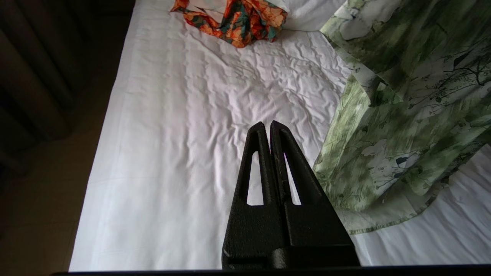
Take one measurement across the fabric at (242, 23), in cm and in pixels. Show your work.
Real size: about 35.6 cm
Opposite edges: (189, 23), (282, 23)
Size in pixels = 282 - 189 = 93 px
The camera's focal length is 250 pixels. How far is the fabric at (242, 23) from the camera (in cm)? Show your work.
Distance from the camera = focal length * real size / size in pixels = 250 * 35.6 / 93 = 95.7 cm
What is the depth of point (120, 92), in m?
0.733
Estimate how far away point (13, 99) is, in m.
1.052
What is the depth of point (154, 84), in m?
0.756
